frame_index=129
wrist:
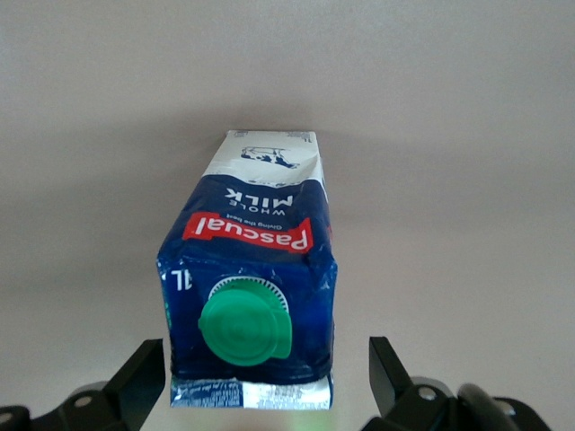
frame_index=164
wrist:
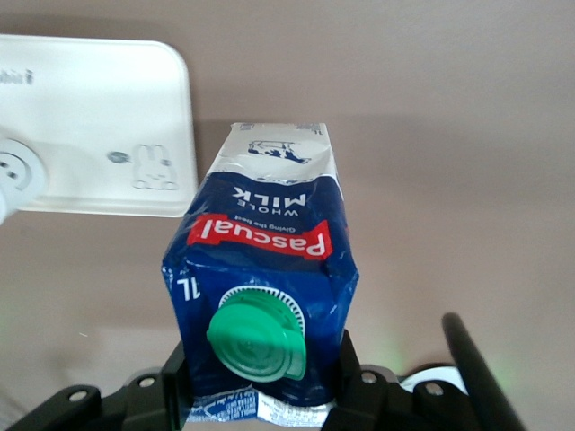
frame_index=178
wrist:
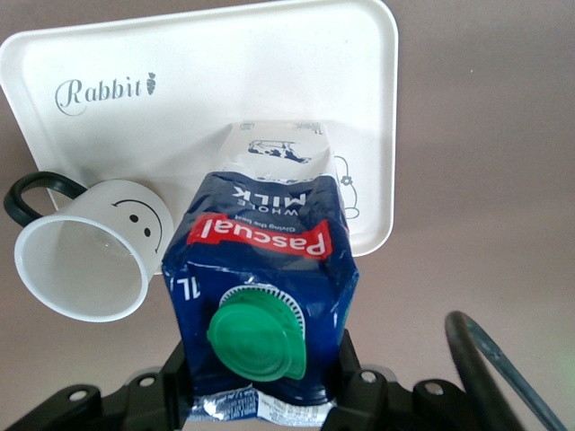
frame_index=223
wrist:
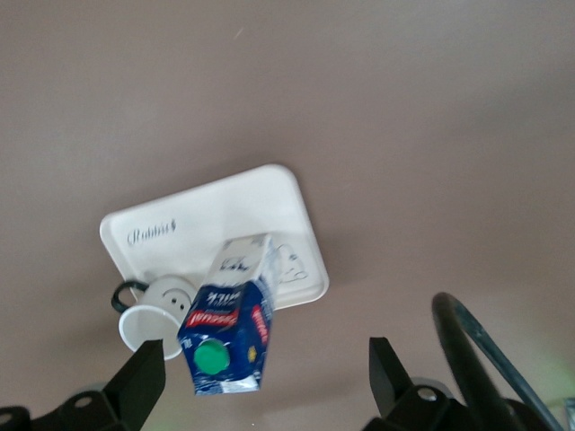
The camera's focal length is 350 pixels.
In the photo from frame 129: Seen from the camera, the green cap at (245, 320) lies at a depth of 12.5 centimetres.
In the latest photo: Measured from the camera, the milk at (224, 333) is 34.1 centimetres away.
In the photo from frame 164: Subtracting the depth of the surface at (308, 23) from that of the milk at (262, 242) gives -24.4 centimetres.
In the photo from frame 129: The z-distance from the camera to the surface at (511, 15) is 26.4 centimetres.
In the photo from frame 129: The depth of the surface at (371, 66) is 27.7 centimetres.
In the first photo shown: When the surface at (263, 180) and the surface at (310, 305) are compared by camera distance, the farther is the surface at (263, 180).
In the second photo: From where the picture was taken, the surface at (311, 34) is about 38.0 centimetres away.
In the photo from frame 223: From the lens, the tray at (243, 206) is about 49.3 centimetres away.
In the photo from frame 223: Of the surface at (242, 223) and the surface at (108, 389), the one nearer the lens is the surface at (108, 389).
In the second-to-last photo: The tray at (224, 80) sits 27.4 centimetres from the camera.
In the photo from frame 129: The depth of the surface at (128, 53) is 26.9 centimetres.
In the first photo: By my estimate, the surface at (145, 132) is 29.5 centimetres from the camera.
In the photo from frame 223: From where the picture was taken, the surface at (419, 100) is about 42.1 centimetres away.
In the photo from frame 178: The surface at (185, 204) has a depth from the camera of 32.2 centimetres.
